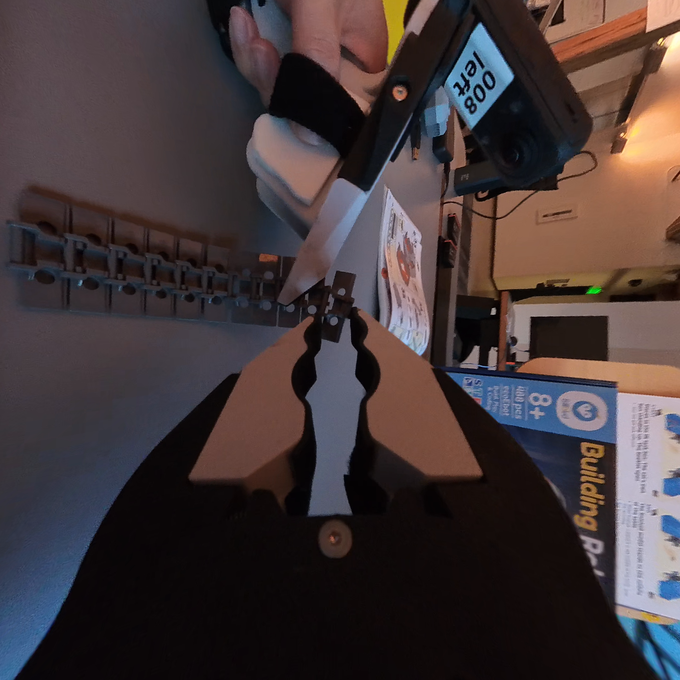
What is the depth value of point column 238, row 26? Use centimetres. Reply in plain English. The distance from the camera to point column 238, row 26 is 13.2 cm.
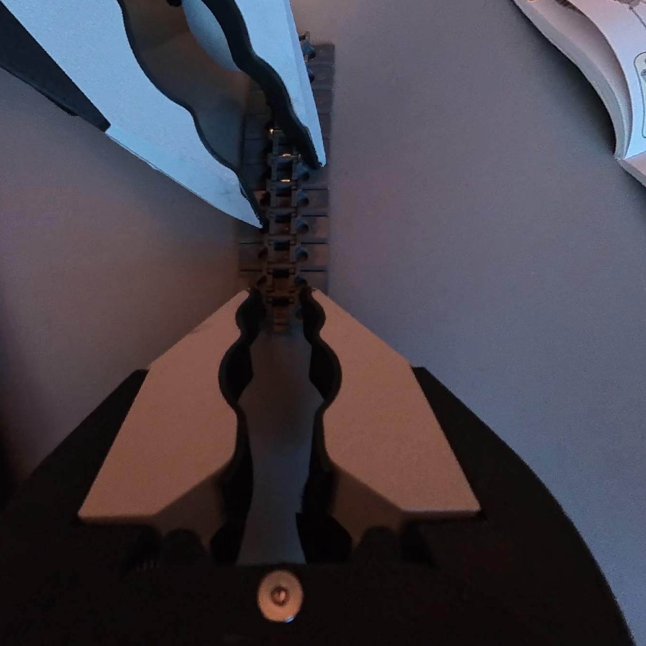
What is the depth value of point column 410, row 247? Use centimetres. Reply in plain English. The distance from the camera to point column 410, row 247 is 16.5 cm.
